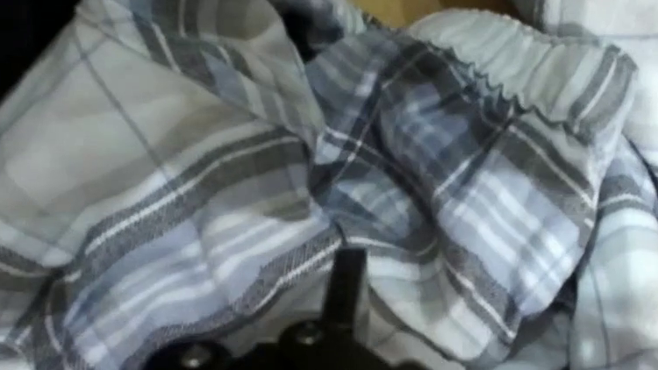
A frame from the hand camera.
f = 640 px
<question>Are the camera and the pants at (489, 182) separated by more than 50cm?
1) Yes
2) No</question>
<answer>2)</answer>
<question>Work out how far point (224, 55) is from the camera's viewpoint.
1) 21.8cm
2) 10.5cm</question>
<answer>1)</answer>
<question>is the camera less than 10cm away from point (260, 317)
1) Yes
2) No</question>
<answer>2)</answer>
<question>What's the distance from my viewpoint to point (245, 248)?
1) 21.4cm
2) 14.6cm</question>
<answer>1)</answer>
